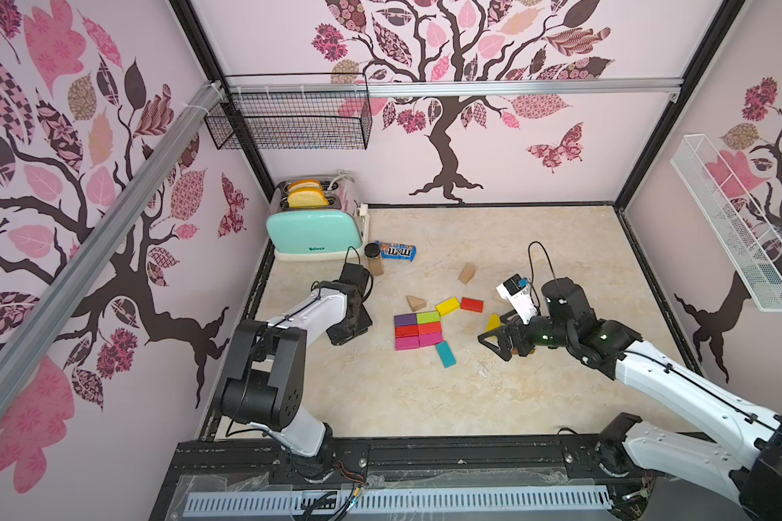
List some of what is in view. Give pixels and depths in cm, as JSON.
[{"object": "white slotted cable duct", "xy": [594, 494], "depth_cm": 71.6}, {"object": "mint green toaster", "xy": [314, 216], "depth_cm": 97.0}, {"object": "black base rail", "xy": [609, 461], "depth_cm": 66.9}, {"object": "blue candy bag", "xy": [391, 250], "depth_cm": 110.0}]
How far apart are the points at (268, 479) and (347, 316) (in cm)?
38.7
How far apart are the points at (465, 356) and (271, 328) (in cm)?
53.7
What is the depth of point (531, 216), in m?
1.213
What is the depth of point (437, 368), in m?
0.886
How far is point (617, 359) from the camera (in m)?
0.546
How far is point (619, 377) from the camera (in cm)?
55.7
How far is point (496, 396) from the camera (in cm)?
83.9
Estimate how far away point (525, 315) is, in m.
0.704
